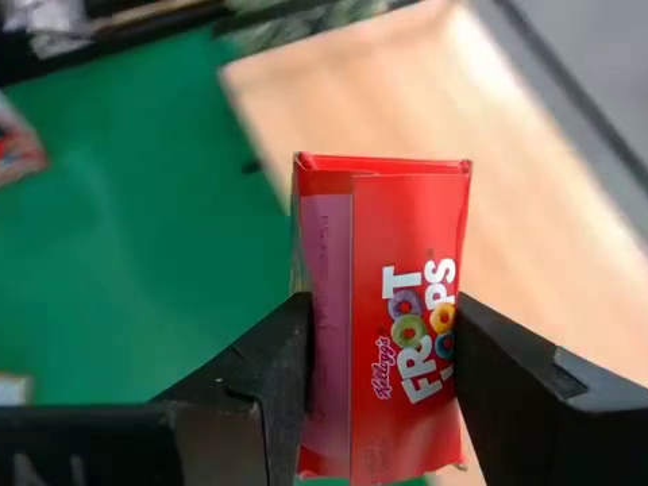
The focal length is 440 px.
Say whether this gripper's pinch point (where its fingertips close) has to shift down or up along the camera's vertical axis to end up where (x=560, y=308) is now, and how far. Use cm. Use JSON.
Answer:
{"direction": "down", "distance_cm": 2.2}

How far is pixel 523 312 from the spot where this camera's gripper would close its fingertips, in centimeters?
18.3

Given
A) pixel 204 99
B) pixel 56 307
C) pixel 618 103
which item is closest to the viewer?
pixel 56 307

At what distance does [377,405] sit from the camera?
90mm

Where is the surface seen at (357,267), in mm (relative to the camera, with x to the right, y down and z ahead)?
(7, 5, 88)

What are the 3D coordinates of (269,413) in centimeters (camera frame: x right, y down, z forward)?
(-0.8, 2.4, 6.3)

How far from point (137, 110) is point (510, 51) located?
1.472 meters

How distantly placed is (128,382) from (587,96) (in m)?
1.668

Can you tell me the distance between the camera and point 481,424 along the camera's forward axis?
0.084 metres

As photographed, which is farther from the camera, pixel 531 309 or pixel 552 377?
pixel 531 309

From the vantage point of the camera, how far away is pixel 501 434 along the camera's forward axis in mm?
76

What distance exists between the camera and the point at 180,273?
0.401 m

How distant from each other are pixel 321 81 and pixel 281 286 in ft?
0.607

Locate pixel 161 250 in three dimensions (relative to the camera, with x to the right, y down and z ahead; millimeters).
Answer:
(-147, 7, 407)

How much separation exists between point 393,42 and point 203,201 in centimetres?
22.5

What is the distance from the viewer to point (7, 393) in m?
0.334

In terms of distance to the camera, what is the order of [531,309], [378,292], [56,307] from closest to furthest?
1. [378,292]
2. [531,309]
3. [56,307]

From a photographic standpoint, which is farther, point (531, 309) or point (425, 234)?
point (531, 309)

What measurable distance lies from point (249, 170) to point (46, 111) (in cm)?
21.0

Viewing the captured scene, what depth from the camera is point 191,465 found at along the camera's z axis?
3.8cm

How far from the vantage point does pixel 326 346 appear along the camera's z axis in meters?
0.092

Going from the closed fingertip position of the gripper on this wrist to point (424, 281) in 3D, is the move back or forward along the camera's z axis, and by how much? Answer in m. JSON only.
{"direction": "back", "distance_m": 0.018}

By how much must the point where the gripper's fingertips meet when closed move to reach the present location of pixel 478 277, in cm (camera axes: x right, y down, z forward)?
(7.8, 0.3, 15.5)

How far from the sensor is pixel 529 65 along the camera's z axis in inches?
59.25

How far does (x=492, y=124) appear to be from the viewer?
0.301 m

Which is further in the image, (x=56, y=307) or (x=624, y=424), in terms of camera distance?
(x=56, y=307)

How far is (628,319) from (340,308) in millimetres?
254
